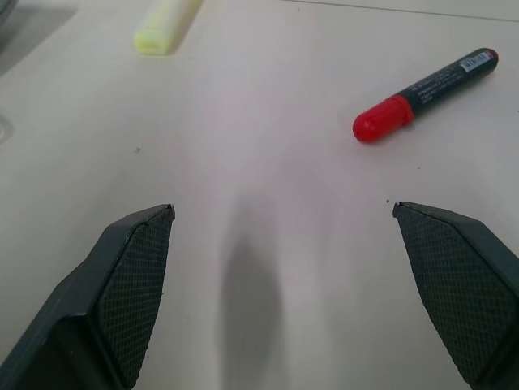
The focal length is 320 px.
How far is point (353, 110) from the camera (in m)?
0.17
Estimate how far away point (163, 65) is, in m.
0.21
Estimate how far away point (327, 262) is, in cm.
13.0
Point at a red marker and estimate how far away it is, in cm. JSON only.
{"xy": [397, 111], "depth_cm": 16.2}
